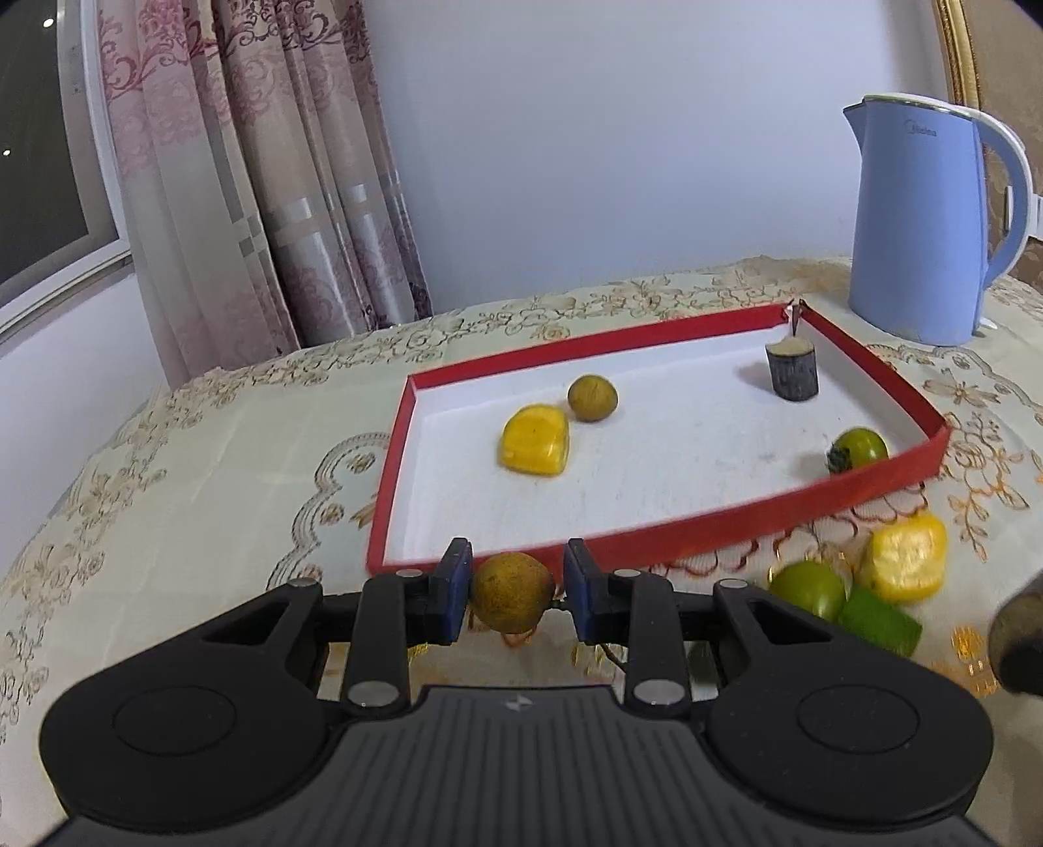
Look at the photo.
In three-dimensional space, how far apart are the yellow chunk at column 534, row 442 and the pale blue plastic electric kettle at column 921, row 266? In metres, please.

Estimated: 0.387 m.

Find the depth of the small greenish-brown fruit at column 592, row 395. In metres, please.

Looks like 0.299 m.

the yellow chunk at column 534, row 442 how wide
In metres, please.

Roughly 0.039 m.

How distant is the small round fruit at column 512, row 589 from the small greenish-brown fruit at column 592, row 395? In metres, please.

0.188 m

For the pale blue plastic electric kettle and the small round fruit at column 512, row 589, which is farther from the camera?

That's the pale blue plastic electric kettle.

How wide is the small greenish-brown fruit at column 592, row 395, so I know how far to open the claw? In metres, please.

Somewhere near 0.031 m.

